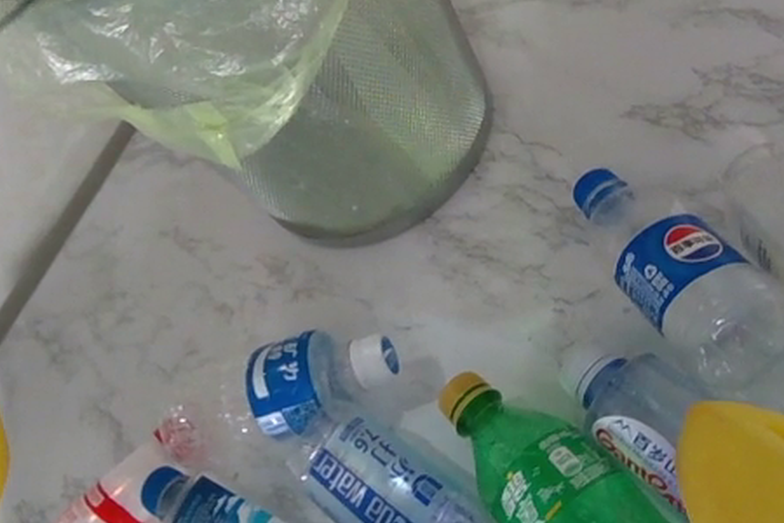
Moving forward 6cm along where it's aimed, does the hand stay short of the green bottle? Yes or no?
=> yes
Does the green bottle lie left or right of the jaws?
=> right
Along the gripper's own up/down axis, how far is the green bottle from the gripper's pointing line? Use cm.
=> down by 19.0cm
